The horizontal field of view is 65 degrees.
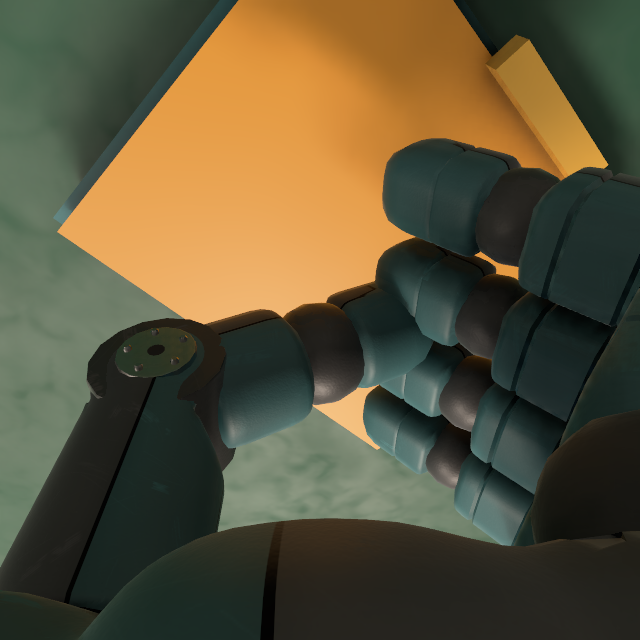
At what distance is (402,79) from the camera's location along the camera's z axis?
7.23 inches

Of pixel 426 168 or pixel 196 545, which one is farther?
pixel 426 168

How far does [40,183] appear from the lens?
252 millimetres

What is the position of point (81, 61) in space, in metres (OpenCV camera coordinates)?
(-0.105, -0.114, 0.221)

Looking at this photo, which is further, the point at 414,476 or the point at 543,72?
the point at 414,476

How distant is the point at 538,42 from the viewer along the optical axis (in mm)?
224

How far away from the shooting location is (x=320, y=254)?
225 millimetres

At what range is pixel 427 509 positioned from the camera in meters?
0.44

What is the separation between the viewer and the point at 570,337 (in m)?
0.11

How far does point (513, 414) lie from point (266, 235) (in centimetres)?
13.1

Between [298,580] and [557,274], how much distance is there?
0.299ft

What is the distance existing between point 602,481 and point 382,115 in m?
0.17

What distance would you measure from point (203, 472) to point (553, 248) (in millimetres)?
83

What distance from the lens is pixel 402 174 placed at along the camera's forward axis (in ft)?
0.40

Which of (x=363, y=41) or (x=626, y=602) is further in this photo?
(x=363, y=41)

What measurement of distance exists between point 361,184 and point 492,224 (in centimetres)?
10.5

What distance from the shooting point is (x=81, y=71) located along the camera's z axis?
0.22 meters

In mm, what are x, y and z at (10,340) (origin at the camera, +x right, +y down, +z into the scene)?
(-191, 13, 309)

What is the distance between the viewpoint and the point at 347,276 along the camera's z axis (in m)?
0.23

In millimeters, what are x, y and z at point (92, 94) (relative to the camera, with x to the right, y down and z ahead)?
(-104, -103, 229)

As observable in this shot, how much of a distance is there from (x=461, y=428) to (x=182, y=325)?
8.7 cm

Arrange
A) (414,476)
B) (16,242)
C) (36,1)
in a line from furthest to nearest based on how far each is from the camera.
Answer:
1. (414,476)
2. (16,242)
3. (36,1)

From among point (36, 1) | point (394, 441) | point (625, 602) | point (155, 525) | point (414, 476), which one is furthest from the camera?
point (414, 476)
